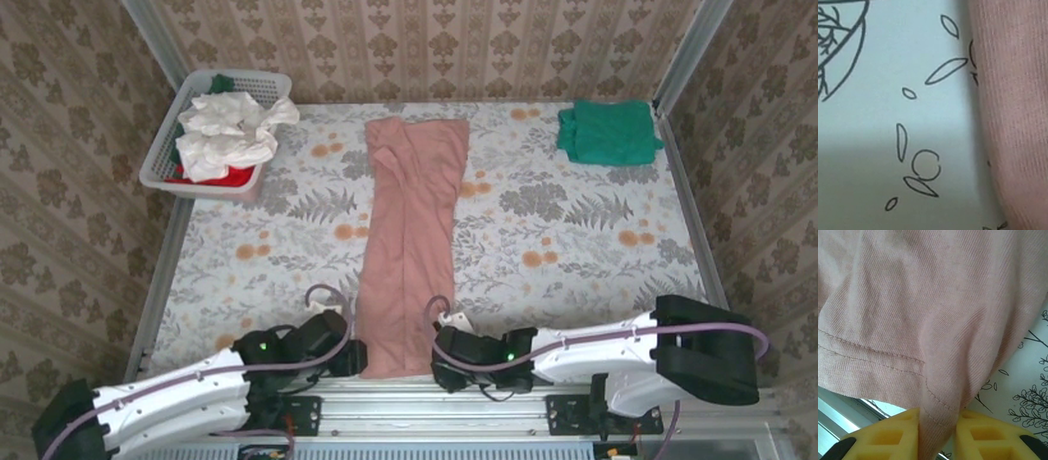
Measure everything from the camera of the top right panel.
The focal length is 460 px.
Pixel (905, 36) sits 89 mm from the camera.
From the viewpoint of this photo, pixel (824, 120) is 85 mm away.
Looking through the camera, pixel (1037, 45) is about 95 mm away.
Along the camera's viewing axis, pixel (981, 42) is 92 mm out.
